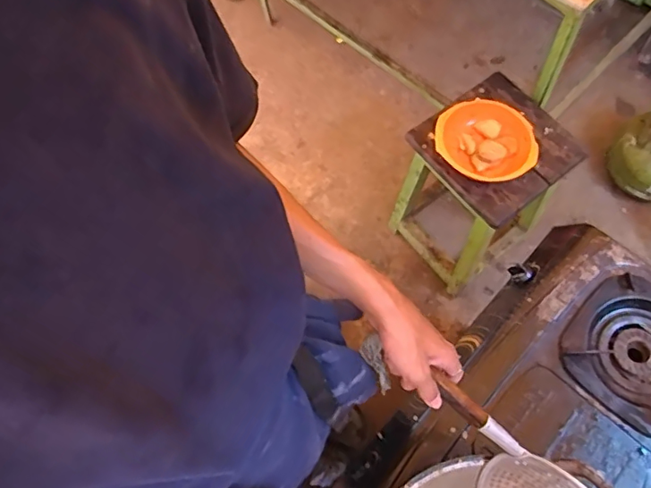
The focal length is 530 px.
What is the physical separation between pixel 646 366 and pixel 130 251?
0.811 metres

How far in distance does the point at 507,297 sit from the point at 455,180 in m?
0.316

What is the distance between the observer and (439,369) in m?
0.564

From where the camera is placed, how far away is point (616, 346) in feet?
2.642

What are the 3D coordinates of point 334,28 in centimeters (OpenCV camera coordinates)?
(3.1, -66.0, 161.0)

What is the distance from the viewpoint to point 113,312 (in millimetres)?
271

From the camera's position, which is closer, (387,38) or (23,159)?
(23,159)

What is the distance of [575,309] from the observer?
81.9cm

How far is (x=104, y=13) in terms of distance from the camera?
22.2 cm

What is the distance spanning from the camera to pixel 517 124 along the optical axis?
110.8 cm

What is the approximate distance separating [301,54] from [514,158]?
1.075 meters

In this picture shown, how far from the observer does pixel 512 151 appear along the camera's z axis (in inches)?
43.74

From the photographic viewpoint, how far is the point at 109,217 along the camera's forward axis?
25.1 cm

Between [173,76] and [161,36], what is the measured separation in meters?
0.023

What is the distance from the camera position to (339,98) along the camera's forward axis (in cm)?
181.1

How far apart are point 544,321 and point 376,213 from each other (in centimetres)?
87.6

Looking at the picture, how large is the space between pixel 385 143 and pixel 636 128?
74.3cm

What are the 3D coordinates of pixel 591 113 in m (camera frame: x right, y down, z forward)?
(0.898, -0.442, 1.711)

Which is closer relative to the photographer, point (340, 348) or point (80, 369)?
point (80, 369)

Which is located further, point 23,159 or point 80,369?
point 80,369

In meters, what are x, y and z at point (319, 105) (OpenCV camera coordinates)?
(-0.018, -0.486, 1.845)

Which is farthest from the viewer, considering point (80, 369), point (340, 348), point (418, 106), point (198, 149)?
point (418, 106)

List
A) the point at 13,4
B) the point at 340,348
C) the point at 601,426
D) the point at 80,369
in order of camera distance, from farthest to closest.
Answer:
1. the point at 601,426
2. the point at 340,348
3. the point at 80,369
4. the point at 13,4
